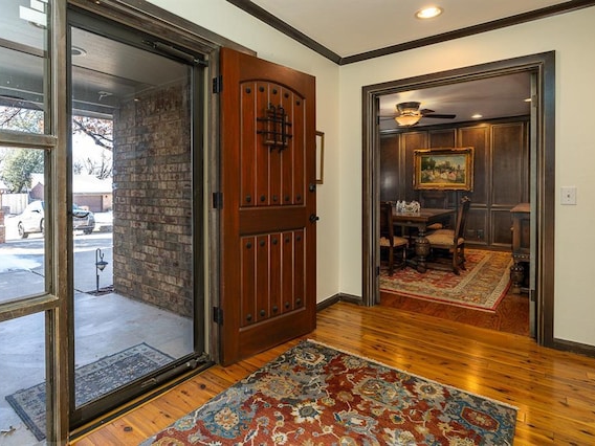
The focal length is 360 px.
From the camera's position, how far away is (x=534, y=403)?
6.61ft

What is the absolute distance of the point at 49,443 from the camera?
5.14 ft

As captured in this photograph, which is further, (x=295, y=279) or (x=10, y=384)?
(x=295, y=279)

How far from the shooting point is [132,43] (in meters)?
2.02

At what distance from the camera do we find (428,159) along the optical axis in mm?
7408

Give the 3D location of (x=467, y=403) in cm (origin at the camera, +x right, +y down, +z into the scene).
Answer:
(93, 99, 199)

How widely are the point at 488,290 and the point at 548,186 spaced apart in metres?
1.96

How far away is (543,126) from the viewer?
272 cm

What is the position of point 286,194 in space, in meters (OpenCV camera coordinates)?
(-0.08, -0.22, 2.73)

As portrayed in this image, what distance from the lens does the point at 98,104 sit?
208cm

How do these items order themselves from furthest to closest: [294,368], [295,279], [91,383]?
[295,279] → [294,368] → [91,383]

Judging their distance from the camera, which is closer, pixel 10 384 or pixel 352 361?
pixel 10 384

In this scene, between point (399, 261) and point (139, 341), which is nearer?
point (139, 341)

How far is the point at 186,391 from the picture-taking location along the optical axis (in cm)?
211

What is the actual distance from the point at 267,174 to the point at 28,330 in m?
1.62

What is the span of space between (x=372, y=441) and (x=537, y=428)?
2.77 feet

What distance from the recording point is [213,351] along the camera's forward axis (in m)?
2.45

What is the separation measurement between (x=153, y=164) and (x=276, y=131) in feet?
2.93

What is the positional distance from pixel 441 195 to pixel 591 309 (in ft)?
16.4

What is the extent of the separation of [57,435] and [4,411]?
0.24m

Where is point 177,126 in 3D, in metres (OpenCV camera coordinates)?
(-0.84, -0.68, 2.53)

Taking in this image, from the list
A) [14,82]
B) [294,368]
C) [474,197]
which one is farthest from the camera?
[474,197]

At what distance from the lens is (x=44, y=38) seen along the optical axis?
5.01 feet
